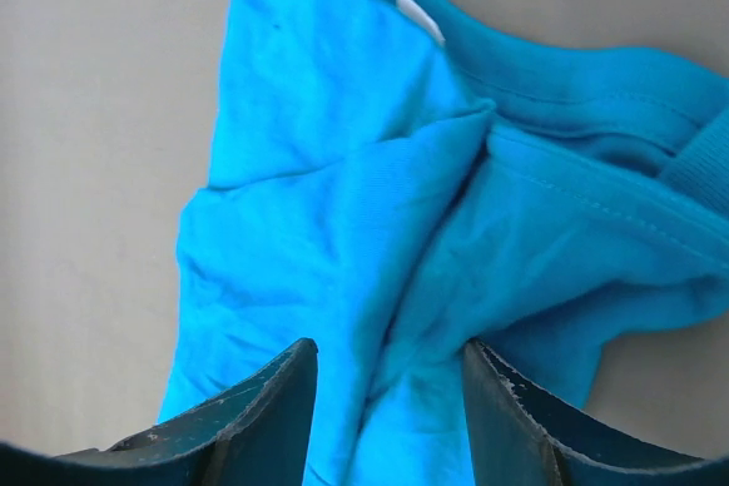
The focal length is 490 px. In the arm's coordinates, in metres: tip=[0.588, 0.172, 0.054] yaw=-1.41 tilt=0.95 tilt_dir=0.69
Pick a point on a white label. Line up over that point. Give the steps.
White label: pixel (405, 3)
Going straight down, the gripper lands at: (402, 344)
Gap right in the image ~ 0.003 m
Gap up in the image ~ 0.101 m
Image right, in the arm's axes = (cos(yaw), sin(yaw)) = (cos(-1.41), sin(-1.41)) = (0.160, -0.987)
Image up, in the arm's axes = (-sin(yaw), cos(yaw)) = (0.987, 0.160)
Move = gap right * image right + gap up * image up = 0.003 * (0.160, -0.987) + 0.101 * (0.987, 0.160) = (0.100, 0.013) m
New position = tip + move = (0.588, 0.172) + (0.100, 0.013) = (0.688, 0.185) m
Distance to move = sqrt(0.100**2 + 0.013**2) = 0.101 m
Lined up before the move (within 0.02 m)? 0.101 >= 0.02, so no
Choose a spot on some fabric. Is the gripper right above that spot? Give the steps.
Fabric: pixel (413, 197)
Going straight down, the gripper lands at: (402, 344)
Gap right in the image ~ 0.011 m
Gap up in the image ~ 0.045 m
Image right, in the arm's axes = (cos(yaw), sin(yaw)) = (cos(-1.41), sin(-1.41)) = (0.160, -0.987)
Image up, in the arm's axes = (-sin(yaw), cos(yaw)) = (0.987, 0.160)
Move = gap right * image right + gap up * image up = 0.011 * (0.160, -0.987) + 0.045 * (0.987, 0.160) = (0.046, -0.004) m
New position = tip + move = (0.588, 0.172) + (0.046, -0.004) = (0.634, 0.168) m
Distance to move = sqrt(0.046**2 + (-0.004)**2) = 0.046 m
Lined up (within 0.02 m)? 0.046 >= 0.02, so no
